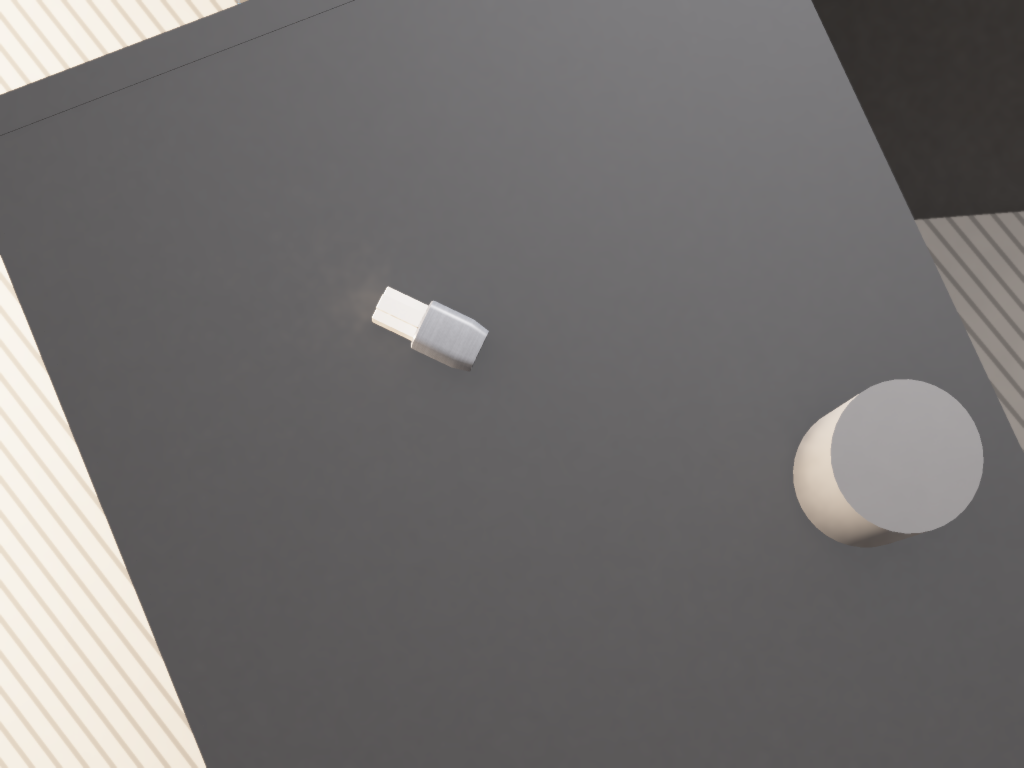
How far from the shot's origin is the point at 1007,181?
3.943 ft

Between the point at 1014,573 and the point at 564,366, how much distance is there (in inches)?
6.42

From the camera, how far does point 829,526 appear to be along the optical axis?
24.13 inches

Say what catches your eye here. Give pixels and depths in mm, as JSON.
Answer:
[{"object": "plug", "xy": [432, 329], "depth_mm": 616}]

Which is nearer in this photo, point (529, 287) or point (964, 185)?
point (529, 287)

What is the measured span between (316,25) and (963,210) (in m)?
0.726

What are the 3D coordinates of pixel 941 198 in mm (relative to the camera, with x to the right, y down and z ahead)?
(277, -120, 1230)

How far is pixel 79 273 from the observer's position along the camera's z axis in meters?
0.623

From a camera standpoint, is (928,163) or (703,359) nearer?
(703,359)

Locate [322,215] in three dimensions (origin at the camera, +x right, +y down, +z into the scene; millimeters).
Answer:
(-63, -56, 632)

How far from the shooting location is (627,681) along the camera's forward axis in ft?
2.014

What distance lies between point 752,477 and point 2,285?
0.739 m

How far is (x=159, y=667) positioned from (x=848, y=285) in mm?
688

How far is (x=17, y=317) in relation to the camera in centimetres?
123.3

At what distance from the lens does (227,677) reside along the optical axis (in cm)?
60.5

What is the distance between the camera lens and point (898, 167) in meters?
1.141

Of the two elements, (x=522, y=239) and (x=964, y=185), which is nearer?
(x=522, y=239)

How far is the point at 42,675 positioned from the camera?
1197mm
